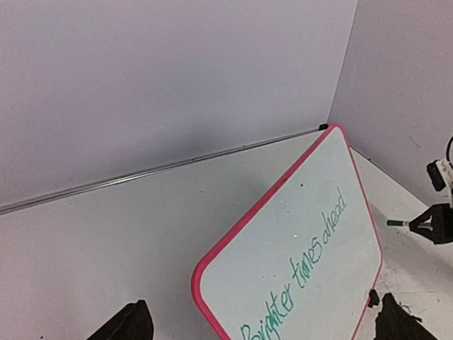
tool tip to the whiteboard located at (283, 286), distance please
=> 9.0 in
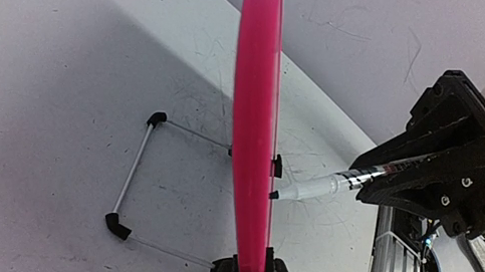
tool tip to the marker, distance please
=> 3.2 in
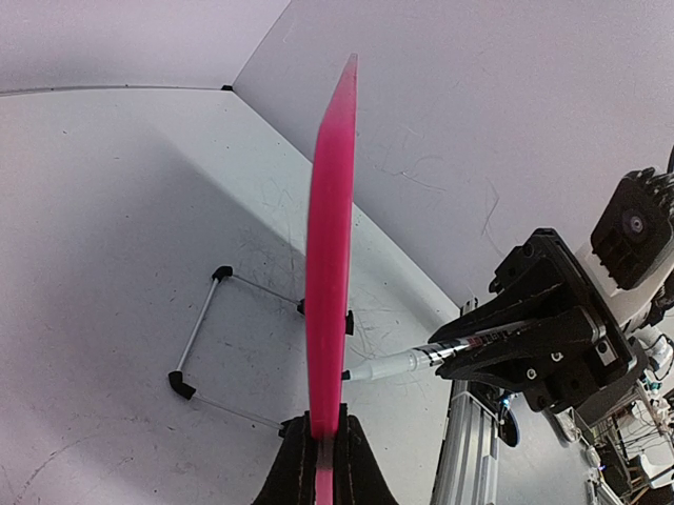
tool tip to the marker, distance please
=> 2.5 in
